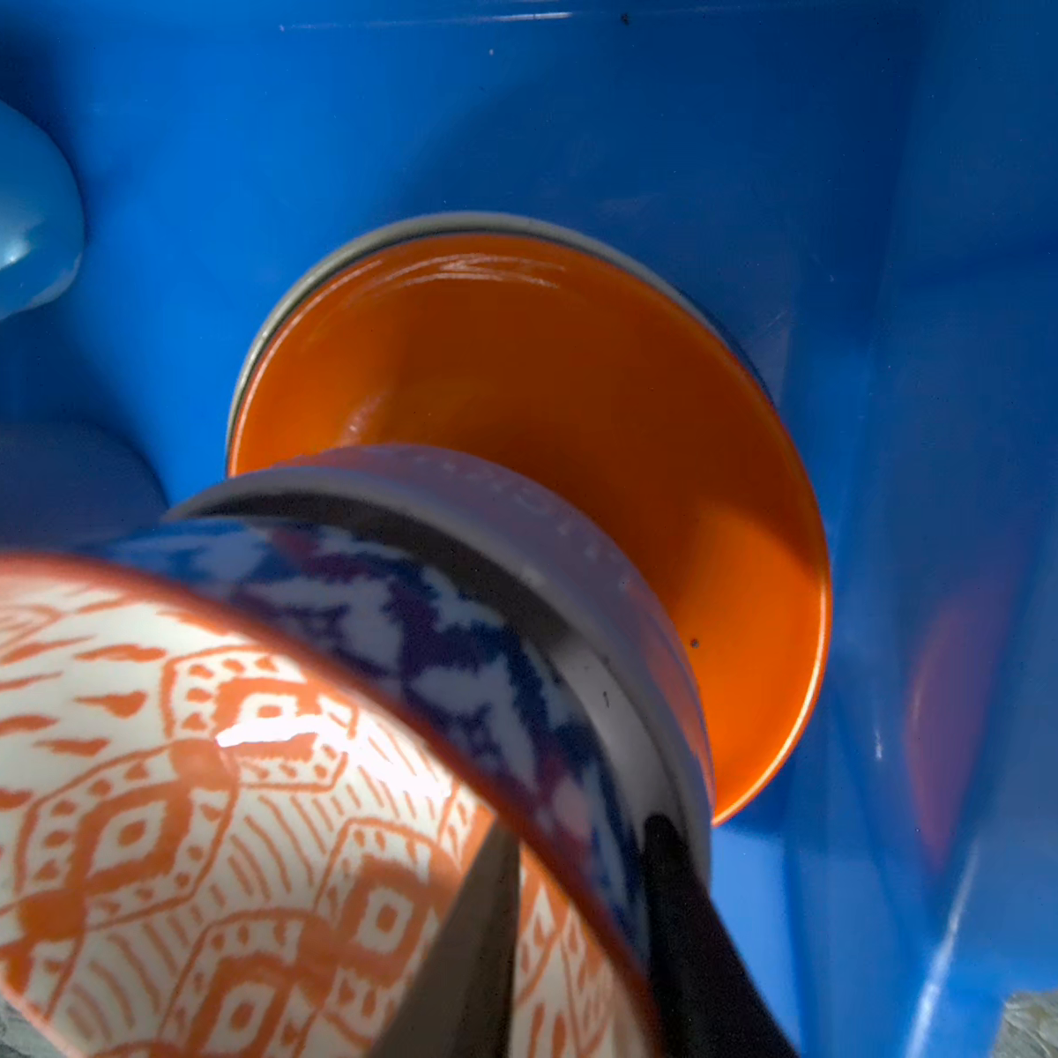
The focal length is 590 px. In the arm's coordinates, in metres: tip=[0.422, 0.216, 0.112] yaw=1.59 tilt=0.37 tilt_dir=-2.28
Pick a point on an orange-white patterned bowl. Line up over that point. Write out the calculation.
Orange-white patterned bowl: pixel (131, 825)
Where the gripper would land: (661, 615)
Gap right in the picture ≈ -0.076 m
Gap up in the picture ≈ -0.004 m
Picture right, in the arm's axes = (cos(yaw), sin(yaw)) = (cos(1.59), sin(1.59)) = (-0.019, 1.000)
Picture up, in the arm's axes = (-sin(yaw), cos(yaw)) = (-1.000, -0.019)
Move = gap right × picture right + gap up × picture up = -0.076 × (-0.019, 1.000) + (-0.004) × (-1.000, -0.019) = (0.005, -0.076) m
Target = tip + move = (0.422, 0.216) + (0.005, -0.076) = (0.427, 0.140) m
Length of the move = √(0.005² + (-0.076)²) = 0.076 m
Lined up before moving (within 0.02 m)? 0.076 ≥ 0.02, so no
